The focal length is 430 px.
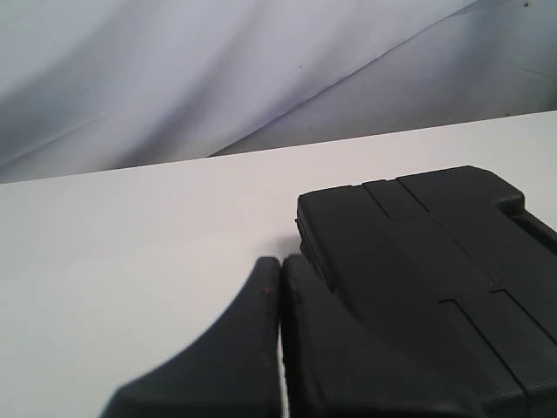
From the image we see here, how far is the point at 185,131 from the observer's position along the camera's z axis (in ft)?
3.17

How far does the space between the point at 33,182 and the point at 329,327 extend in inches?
28.42

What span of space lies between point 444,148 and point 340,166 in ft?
0.53

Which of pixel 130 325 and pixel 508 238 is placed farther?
pixel 130 325

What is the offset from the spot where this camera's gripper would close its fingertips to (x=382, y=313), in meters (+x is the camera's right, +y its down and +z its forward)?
(0.065, 0.046, 0.150)

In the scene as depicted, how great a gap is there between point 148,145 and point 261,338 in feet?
3.10

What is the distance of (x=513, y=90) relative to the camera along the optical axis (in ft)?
3.43

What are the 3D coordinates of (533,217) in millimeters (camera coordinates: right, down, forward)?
(221, 24, 374)

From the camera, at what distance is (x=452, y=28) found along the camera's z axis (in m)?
0.95

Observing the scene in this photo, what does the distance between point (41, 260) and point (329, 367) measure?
0.51 meters

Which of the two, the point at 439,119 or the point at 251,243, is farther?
the point at 439,119

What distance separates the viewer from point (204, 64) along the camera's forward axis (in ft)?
2.95

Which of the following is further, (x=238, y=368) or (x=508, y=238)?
(x=508, y=238)

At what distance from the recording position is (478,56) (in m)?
0.99

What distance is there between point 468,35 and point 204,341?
1.06 m

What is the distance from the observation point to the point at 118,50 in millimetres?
863

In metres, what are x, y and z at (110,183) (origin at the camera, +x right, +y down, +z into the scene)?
(-0.251, -0.010, 0.652)

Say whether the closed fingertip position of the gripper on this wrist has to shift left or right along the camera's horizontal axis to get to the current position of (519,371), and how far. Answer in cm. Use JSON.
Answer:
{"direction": "right", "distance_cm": 12.9}

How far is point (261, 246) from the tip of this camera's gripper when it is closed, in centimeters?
35.3

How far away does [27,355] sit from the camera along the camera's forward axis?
1.210 ft

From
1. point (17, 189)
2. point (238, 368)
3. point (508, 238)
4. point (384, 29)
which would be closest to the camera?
point (238, 368)

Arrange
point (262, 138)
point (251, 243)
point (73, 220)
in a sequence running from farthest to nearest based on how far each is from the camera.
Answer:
point (262, 138) > point (73, 220) > point (251, 243)

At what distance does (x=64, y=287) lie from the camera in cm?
44.4

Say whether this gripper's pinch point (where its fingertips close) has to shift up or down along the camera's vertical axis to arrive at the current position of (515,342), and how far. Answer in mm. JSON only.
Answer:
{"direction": "down", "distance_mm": 57}

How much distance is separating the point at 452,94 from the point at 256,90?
470 millimetres

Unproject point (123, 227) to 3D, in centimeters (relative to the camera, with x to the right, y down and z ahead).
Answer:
(-19.1, 4.7, 53.5)

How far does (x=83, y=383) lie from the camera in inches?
13.34
